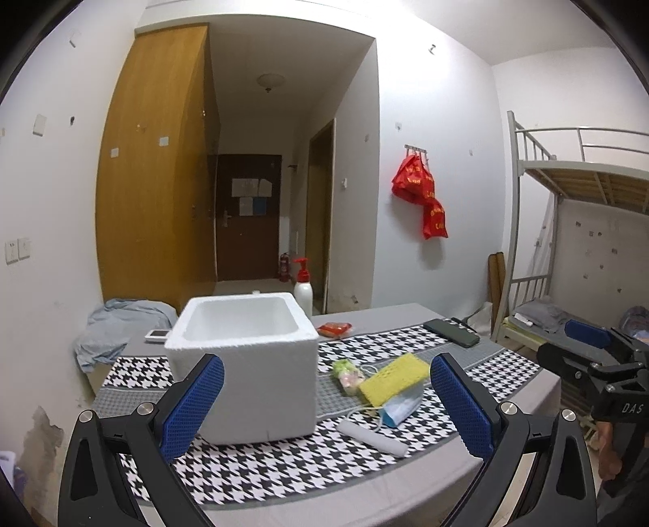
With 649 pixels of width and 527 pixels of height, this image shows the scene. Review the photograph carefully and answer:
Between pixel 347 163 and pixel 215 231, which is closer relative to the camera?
pixel 347 163

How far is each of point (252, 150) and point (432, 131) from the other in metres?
2.945

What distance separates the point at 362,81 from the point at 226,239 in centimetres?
304.3

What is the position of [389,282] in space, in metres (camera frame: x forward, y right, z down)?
(1.717, 0.444, 0.006)

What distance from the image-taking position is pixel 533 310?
1.290 metres

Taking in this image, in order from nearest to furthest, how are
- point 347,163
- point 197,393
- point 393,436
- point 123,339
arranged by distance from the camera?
point 197,393, point 393,436, point 123,339, point 347,163

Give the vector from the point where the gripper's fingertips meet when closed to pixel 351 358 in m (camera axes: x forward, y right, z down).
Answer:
(0.392, 0.055, 0.130)

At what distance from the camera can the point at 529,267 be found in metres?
1.843

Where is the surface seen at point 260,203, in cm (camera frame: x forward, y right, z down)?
(376.9, -105.3, -125.3)

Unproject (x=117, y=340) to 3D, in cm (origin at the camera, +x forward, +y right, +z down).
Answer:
(86.6, -100.8, 28.1)

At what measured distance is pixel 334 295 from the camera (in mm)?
2351

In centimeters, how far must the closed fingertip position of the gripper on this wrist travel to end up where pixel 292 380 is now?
16.7

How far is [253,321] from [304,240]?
109.71 inches

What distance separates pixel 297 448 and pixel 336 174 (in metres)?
2.231

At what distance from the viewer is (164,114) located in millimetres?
1024

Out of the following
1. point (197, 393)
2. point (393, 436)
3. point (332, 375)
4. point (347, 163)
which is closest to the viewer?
point (197, 393)

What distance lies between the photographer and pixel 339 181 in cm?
209.7

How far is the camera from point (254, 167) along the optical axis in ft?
11.736

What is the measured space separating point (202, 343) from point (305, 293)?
319 mm

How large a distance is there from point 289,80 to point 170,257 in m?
2.220

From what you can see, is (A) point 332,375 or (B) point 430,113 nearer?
(A) point 332,375

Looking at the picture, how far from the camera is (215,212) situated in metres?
3.555

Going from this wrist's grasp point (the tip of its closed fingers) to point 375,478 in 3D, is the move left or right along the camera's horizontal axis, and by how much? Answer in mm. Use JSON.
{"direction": "right", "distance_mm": 61}

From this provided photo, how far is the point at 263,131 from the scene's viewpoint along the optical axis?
3.445m

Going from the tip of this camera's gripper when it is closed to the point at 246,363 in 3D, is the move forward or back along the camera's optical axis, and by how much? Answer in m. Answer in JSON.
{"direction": "forward", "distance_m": 0.119}

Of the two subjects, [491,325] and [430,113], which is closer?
[430,113]

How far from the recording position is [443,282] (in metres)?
1.911
